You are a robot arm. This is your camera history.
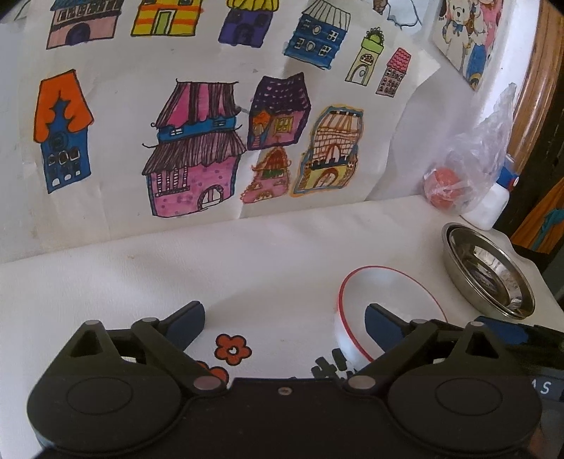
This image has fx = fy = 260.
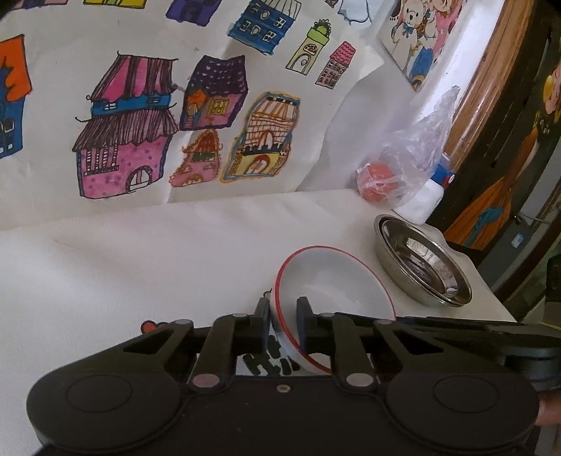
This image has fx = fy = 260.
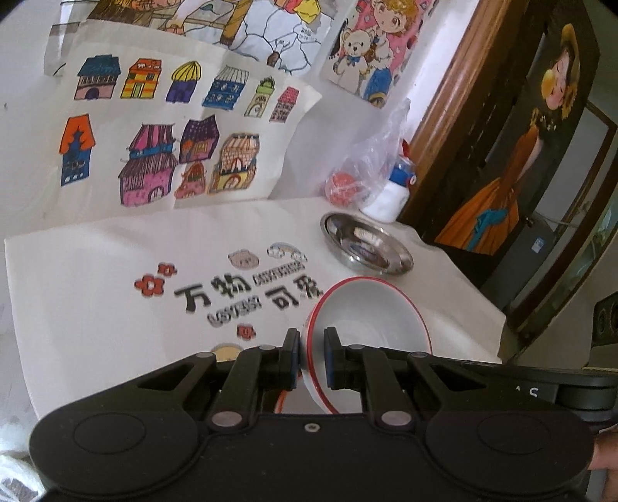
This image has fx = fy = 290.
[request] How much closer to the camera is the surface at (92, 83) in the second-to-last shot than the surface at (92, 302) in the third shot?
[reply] 10.0 cm
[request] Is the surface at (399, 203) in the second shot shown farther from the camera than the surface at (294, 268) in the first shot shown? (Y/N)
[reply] Y
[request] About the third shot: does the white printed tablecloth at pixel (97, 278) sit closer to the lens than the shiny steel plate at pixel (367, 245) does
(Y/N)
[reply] Y
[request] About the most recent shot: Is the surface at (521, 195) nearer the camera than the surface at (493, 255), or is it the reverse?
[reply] The surface at (521, 195)
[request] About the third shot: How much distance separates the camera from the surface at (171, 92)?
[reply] ~25.9 cm
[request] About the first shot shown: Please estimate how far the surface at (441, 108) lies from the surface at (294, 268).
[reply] ~34.1 cm
